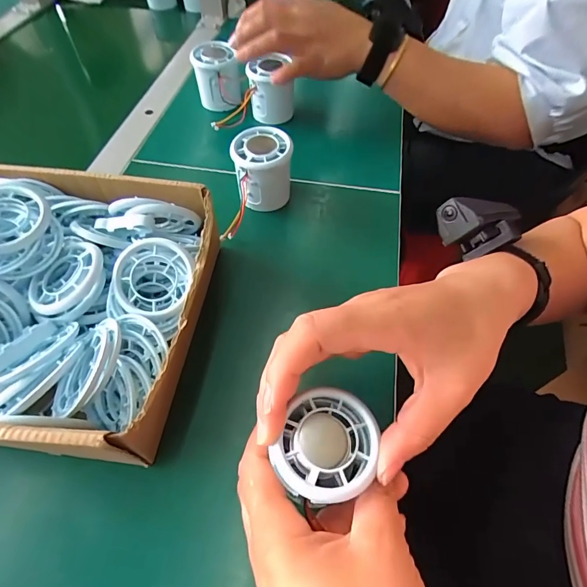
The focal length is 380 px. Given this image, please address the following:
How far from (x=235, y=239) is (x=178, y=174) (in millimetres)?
134

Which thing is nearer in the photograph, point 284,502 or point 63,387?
point 284,502

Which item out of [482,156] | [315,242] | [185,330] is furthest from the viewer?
[482,156]

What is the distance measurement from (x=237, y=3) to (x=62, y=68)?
41.7cm

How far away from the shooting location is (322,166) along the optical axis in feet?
1.696

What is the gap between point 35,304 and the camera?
25.2 cm

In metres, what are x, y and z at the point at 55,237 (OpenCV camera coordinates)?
(-0.176, -0.041, 0.279)

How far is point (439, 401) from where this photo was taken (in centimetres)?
18.9

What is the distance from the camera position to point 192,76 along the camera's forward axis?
47.4cm

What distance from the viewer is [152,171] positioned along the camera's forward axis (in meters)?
0.426

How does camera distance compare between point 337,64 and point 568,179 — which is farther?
point 568,179

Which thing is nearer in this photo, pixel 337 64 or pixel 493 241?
pixel 493 241

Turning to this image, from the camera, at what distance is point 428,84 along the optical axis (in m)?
0.440

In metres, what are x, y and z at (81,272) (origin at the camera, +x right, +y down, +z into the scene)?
(-0.145, -0.014, 0.259)

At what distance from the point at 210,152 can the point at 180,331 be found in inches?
11.69

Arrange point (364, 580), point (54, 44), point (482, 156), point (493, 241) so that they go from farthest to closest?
point (54, 44) → point (482, 156) → point (493, 241) → point (364, 580)

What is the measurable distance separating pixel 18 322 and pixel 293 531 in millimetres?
225

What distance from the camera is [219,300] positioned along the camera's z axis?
331mm

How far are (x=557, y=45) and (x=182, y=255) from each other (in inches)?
17.21

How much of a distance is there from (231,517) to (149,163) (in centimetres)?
36.0

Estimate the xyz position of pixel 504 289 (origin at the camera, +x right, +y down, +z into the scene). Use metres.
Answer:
(0.126, -0.002, 0.226)

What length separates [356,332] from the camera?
18.1cm

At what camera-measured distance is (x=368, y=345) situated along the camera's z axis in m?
0.184
